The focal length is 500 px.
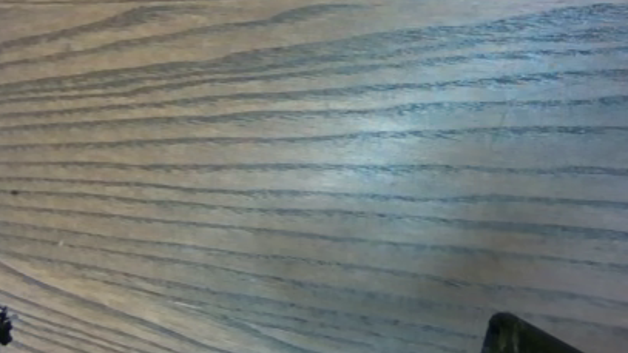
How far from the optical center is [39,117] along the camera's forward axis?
8.47 inches

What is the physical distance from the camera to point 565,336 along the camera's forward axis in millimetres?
162

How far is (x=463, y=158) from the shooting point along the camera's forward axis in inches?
6.63

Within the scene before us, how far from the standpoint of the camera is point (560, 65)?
16.1cm

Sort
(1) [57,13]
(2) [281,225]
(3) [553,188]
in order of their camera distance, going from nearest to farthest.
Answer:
1. (3) [553,188]
2. (2) [281,225]
3. (1) [57,13]

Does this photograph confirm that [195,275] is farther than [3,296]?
No

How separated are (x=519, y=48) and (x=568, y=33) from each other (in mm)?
14

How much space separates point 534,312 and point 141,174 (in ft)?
0.486

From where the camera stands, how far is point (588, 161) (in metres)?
0.160

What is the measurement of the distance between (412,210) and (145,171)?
106 millimetres

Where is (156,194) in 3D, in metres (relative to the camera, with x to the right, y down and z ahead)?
(-0.065, 0.008, 0.199)

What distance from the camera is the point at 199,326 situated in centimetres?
19.4

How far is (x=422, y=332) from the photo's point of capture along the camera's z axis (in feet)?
0.566

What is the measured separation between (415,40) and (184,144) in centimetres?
9.4

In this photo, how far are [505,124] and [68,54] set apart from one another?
0.589 feet

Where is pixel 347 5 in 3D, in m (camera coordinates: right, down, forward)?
(0.011, -0.061, 0.178)

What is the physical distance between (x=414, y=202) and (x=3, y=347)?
200 millimetres

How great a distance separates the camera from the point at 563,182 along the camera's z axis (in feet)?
0.529

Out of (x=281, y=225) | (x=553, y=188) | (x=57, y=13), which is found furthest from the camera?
(x=57, y=13)

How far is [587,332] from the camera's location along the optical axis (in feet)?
0.527

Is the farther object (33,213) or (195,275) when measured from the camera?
(33,213)

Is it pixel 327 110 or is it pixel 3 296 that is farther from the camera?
pixel 3 296

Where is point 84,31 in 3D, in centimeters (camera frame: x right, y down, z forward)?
(-10.2, -6.5, 20.8)
